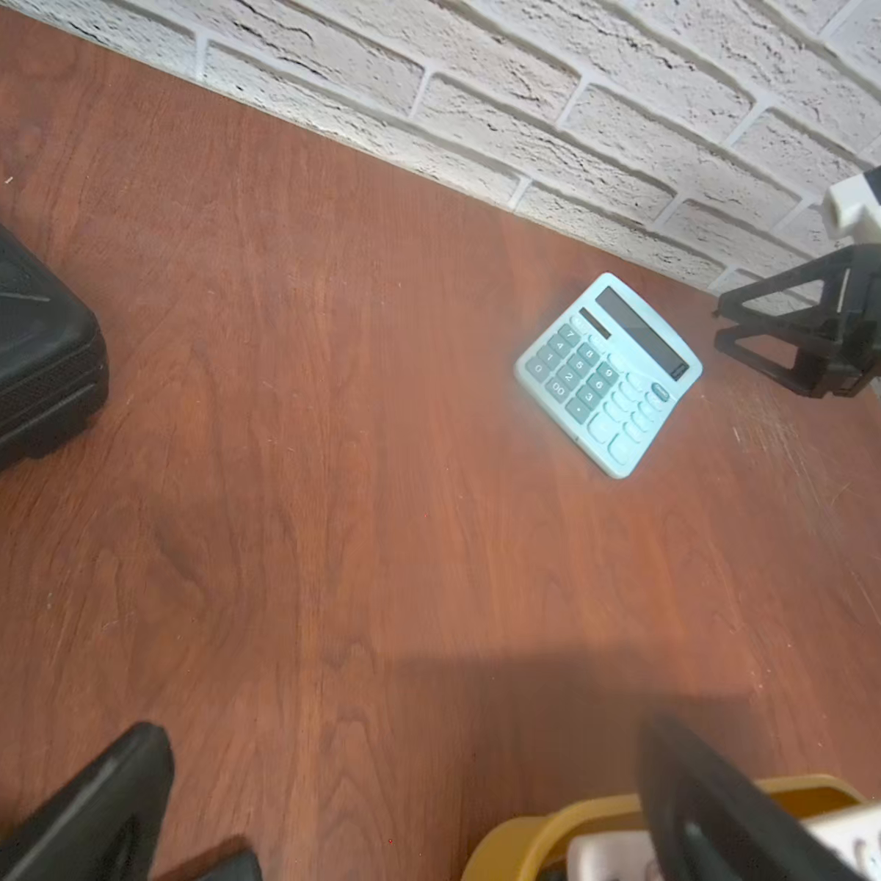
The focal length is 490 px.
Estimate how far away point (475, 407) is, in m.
0.360
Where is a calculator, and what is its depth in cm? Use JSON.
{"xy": [611, 368], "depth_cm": 40.8}
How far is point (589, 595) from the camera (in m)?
0.326
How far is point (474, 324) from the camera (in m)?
0.399
